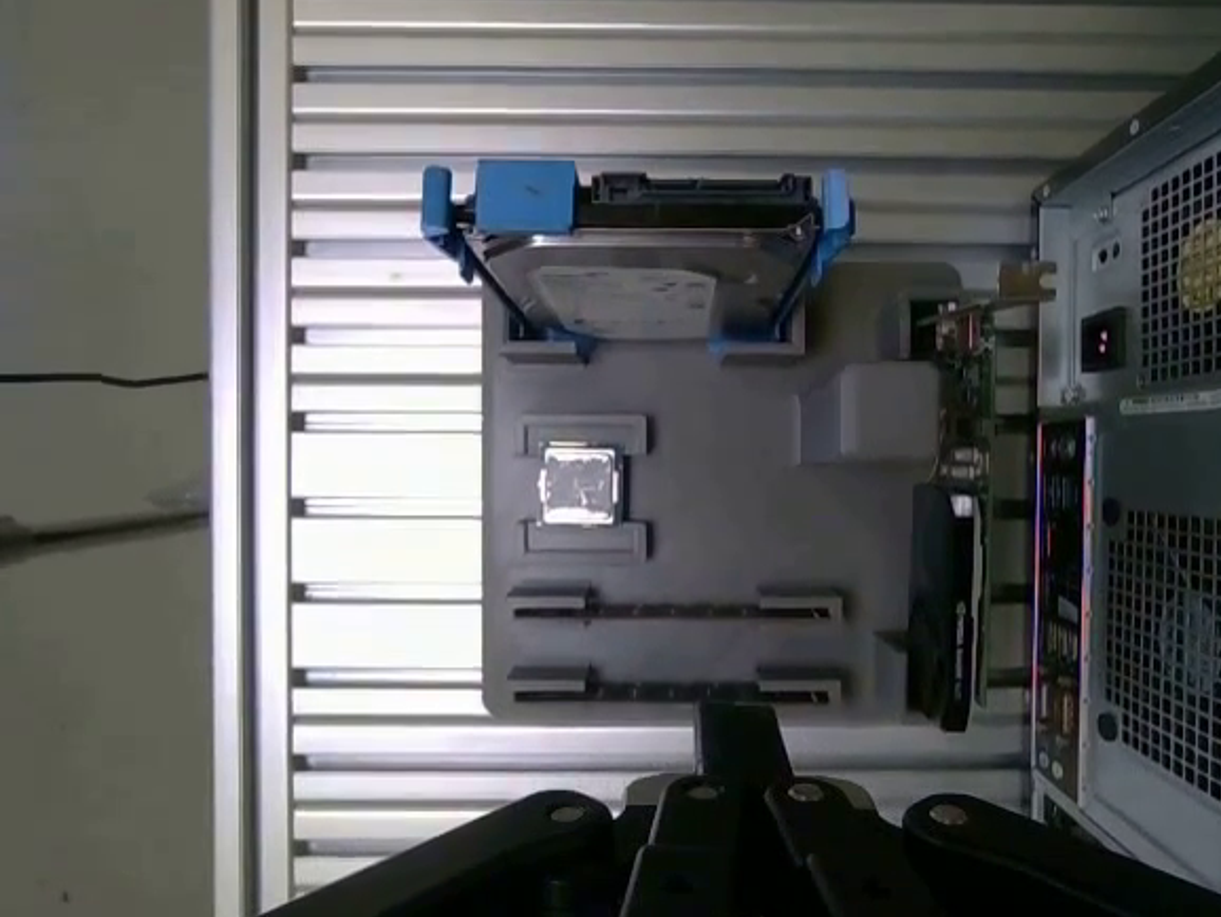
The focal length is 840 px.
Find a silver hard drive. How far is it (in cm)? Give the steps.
Pixel: (636, 284)
Edges: (444, 249), (826, 264)
Span in the image = √((826 − 444)² + (264 − 249)²) = 382 px
Real span ≈ 11.3 cm
Depth = focal length × real span / span in the image = 840 × 11.3 / 382 = 24.8 cm
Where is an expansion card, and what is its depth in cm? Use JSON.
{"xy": [945, 594], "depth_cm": 31.1}
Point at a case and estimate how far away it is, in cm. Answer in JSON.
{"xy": [1184, 489], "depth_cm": 27.0}
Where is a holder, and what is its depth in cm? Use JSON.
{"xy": [698, 531], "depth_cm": 37.7}
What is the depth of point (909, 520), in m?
0.377
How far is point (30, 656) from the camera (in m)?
1.190
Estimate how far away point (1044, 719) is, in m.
0.363
